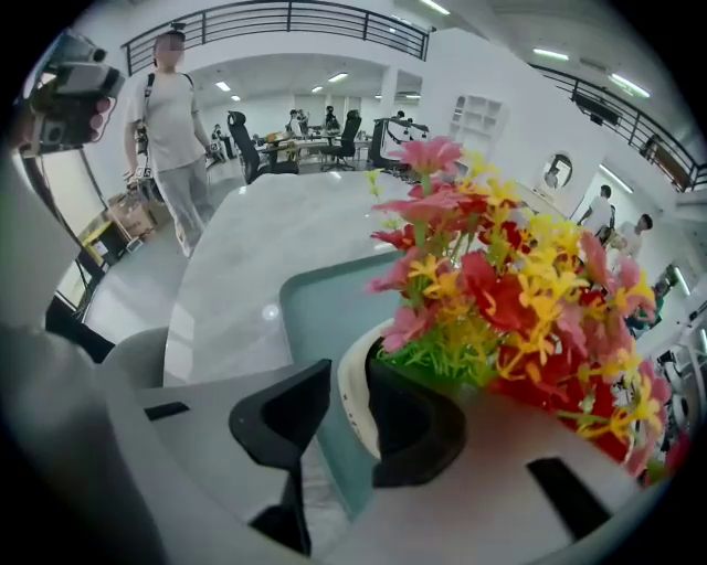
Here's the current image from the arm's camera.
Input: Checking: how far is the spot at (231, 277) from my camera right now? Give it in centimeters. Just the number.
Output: 24.1
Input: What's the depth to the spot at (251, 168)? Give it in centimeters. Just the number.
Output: 134.5
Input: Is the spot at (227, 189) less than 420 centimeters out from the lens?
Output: Yes
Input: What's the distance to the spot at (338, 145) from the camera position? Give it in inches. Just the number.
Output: 103.0
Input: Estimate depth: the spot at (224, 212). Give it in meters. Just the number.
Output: 0.377
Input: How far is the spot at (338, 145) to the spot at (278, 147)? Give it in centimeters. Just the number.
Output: 192.6
